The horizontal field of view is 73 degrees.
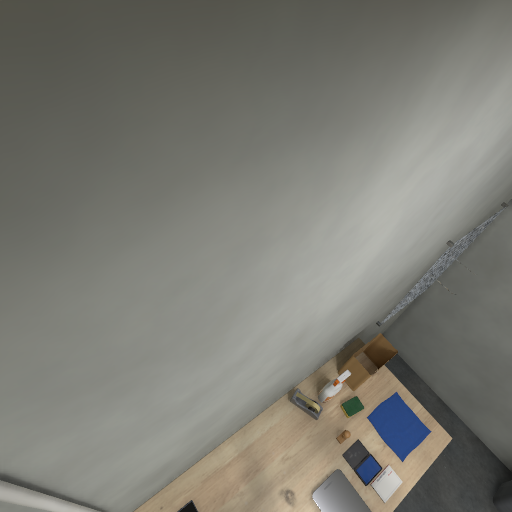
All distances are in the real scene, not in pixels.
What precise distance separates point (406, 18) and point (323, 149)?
0.420ft

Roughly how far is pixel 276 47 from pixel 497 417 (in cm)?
294.5

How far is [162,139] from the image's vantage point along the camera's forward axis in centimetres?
23.3

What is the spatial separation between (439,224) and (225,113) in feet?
3.27

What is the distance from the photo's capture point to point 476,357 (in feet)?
7.55

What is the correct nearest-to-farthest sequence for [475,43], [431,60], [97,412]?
[431,60] → [475,43] → [97,412]

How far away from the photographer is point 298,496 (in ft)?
4.62

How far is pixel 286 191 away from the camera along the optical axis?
0.38m

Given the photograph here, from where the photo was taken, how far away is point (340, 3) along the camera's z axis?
0.803 ft

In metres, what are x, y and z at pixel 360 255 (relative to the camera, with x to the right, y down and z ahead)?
(0.226, -0.001, 0.749)

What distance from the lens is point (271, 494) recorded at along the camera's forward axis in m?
1.40

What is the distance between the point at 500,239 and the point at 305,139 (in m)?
2.02

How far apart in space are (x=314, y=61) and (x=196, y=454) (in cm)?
138.7

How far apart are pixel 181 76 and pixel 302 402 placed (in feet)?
5.40

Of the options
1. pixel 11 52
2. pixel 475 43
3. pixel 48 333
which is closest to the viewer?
pixel 11 52

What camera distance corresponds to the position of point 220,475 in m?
1.41

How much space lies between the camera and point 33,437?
416 mm

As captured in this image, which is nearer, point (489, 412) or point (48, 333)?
point (48, 333)

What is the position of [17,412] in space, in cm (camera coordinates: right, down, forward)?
(-24.6, 16.1, 35.7)

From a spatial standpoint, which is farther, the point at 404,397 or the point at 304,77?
the point at 404,397

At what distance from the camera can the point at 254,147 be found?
29.5 cm

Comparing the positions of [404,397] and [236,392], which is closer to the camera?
[236,392]

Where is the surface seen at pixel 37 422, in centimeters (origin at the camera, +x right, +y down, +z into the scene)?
(-25.0, 19.1, 39.6)
